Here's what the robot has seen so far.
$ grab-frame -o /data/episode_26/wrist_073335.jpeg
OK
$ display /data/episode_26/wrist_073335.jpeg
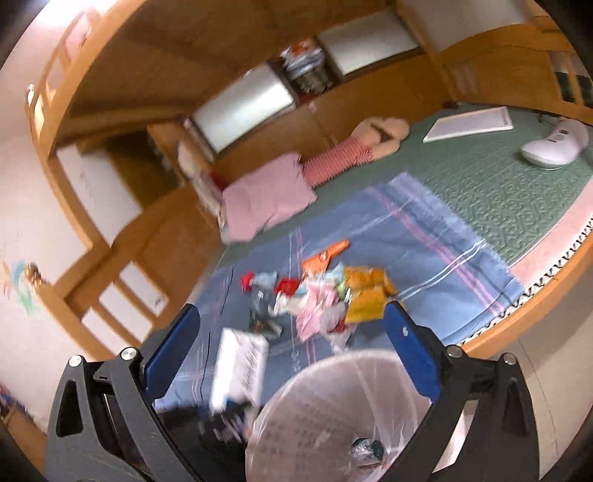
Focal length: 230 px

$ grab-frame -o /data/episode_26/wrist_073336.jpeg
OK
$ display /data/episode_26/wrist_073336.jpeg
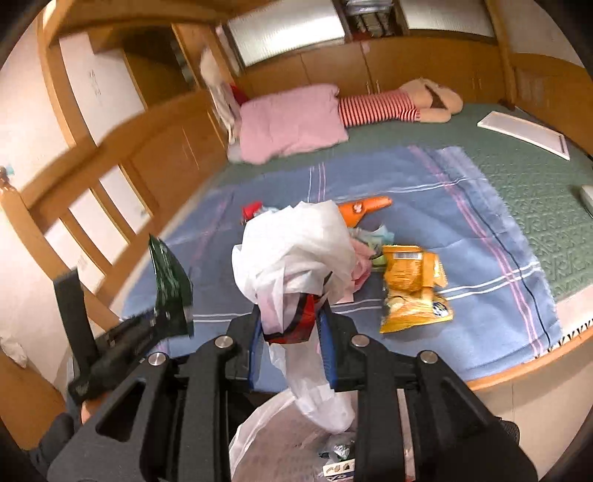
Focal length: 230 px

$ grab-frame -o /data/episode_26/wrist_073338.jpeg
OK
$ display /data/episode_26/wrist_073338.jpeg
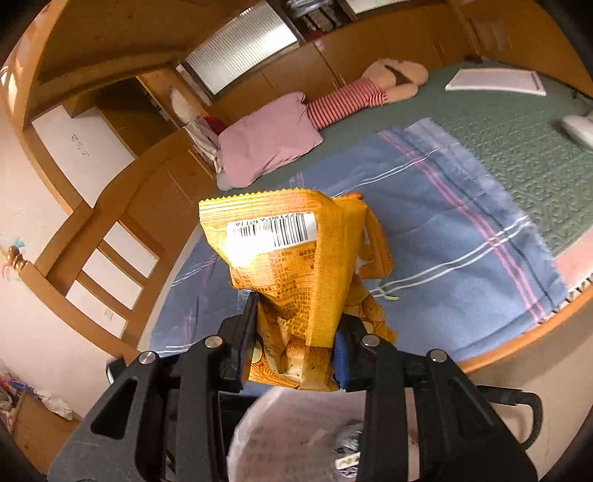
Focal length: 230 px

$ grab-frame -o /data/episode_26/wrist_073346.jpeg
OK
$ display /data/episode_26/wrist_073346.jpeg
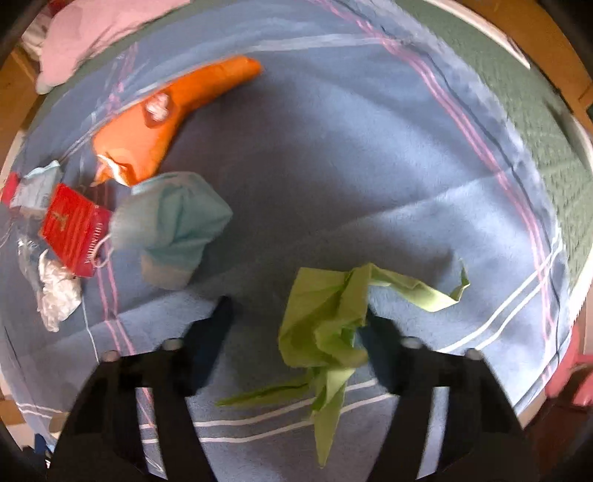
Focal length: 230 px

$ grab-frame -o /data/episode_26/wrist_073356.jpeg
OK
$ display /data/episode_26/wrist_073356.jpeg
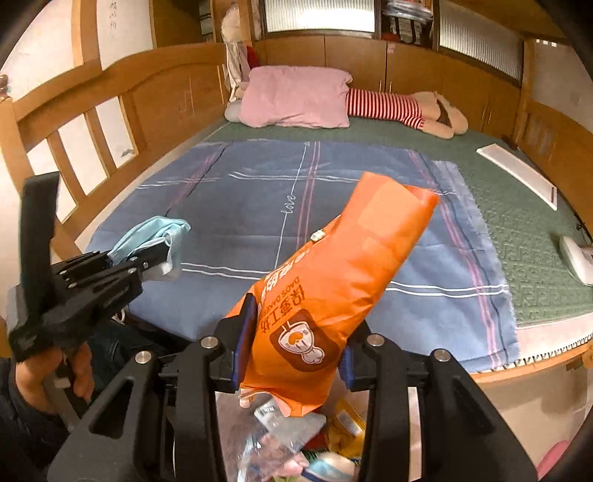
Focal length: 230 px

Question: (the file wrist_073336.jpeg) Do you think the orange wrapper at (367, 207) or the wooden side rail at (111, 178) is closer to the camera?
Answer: the orange wrapper

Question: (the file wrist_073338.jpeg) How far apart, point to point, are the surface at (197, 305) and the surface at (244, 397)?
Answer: 0.324 m

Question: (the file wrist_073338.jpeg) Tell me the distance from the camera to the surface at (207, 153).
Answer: 1.238 m

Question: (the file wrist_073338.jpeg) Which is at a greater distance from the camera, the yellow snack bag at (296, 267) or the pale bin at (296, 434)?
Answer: the pale bin

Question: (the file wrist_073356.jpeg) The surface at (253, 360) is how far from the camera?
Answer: 0.091 m

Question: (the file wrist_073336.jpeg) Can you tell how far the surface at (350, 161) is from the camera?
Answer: 0.723 m

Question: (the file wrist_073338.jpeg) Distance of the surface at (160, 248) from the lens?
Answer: 0.811 m

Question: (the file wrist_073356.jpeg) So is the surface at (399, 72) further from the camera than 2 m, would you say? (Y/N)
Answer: N

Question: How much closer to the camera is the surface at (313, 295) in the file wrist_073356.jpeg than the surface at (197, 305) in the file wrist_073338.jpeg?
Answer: 0.505 m

